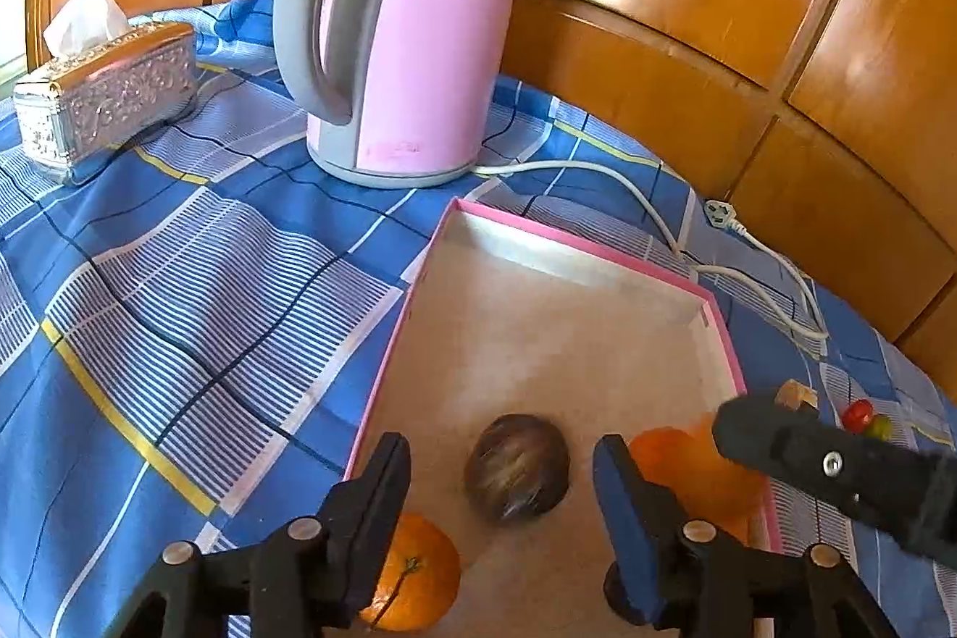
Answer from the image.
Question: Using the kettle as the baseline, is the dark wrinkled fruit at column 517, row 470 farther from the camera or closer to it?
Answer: Closer

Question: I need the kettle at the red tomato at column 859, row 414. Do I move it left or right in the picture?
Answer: Right

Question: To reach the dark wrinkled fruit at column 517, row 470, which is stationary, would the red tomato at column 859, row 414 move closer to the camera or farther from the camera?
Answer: Closer

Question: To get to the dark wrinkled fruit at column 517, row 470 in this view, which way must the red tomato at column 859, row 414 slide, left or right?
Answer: Left

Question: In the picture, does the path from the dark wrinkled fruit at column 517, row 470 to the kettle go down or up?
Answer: Up

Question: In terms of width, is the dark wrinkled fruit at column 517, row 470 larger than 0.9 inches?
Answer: Yep

